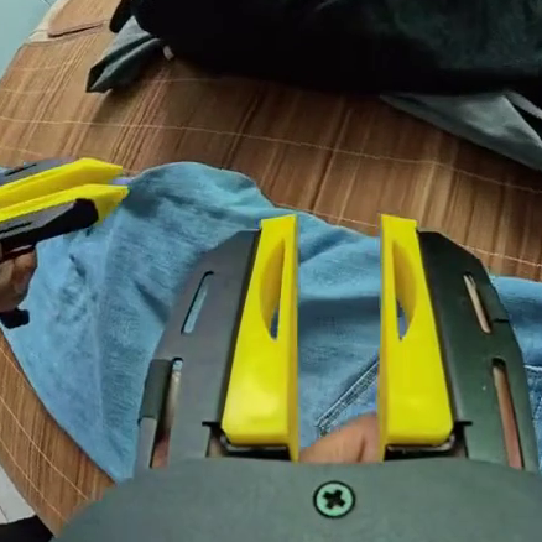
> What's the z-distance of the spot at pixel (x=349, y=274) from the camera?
~0.281 m
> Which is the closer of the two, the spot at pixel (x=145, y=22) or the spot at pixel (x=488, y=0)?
the spot at pixel (x=488, y=0)
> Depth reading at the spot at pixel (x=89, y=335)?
~0.411 m
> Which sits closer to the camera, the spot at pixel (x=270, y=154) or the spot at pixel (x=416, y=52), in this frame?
the spot at pixel (x=416, y=52)
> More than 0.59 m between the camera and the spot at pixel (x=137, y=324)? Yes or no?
no
